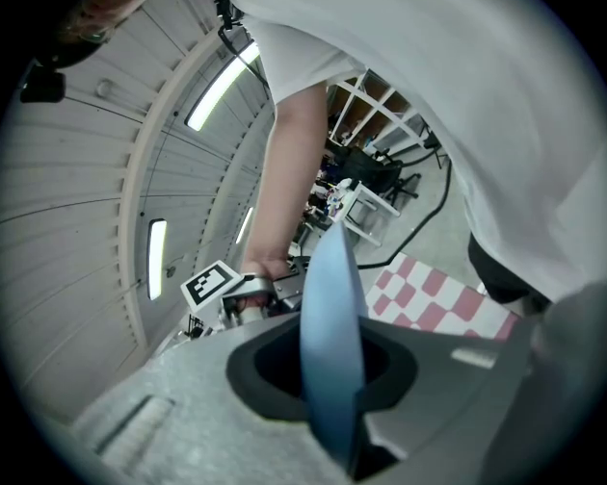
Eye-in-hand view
1. Camera distance of the spot at (377,226)? Roughly is fine.
7 feet
2. When you look at this picture and think about how far things are from the camera, which would you say is nearer, the spot at (285,222) or the spot at (196,228)?
the spot at (285,222)
3. Estimate depth: the spot at (442,243). Roughly is fine.
4 feet
4. What's the depth to the spot at (365,230)? Roughly is fine.
8 feet
5. Is the spot at (435,183) out past 2 feet from the camera? Return a boolean.
true
6. Compute the depth of the spot at (244,156) in camera coordinates. Roughly is fine.
9 feet
7. How far is the spot at (377,226) away from the spot at (365,230)? Roughly is fine.
1 foot
